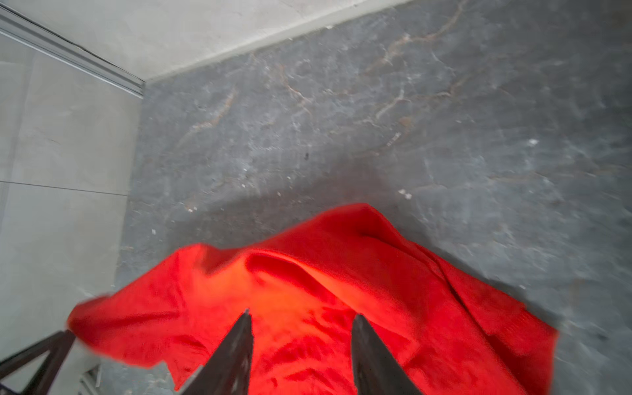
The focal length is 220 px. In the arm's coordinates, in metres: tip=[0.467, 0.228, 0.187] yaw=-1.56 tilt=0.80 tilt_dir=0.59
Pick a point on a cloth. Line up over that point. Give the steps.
Cloth: at (464, 338)
Spot straight below the gripper: (378, 271)
Error right in the picture ≈ 0.071 m
Error up in the picture ≈ -0.047 m
Picture right, in the arm's axes = (cos(yaw), sin(yaw)) = (cos(-1.56), sin(-1.56)) = (0.011, -1.000)
Picture up, in the arm's axes = (-sin(yaw), cos(yaw)) = (1.000, 0.011)
Move = error right × picture right + error up × picture up = 0.071 × (0.011, -1.000) + (-0.047) × (1.000, 0.011) = (-0.046, -0.072) m
Target = tip + move = (0.467, 0.228) + (-0.046, -0.072) = (0.421, 0.156) m
Length of the move = √((-0.046)² + (-0.072)²) = 0.085 m
Lined up already (within 0.02 m)? 0.085 ≥ 0.02, so no
